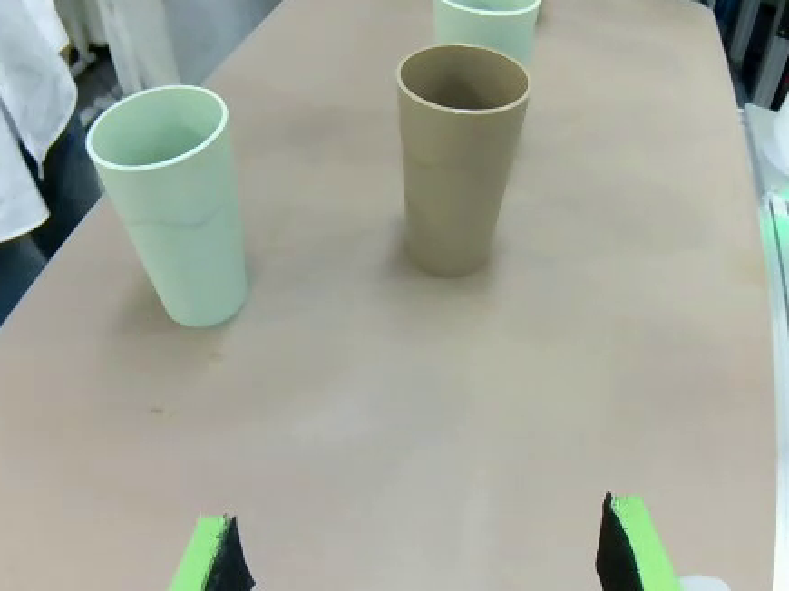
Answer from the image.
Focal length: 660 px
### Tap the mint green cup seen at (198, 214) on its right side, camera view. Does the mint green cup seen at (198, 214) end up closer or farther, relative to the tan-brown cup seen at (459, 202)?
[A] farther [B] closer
A

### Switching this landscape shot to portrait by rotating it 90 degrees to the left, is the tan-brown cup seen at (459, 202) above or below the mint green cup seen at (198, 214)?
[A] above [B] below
A

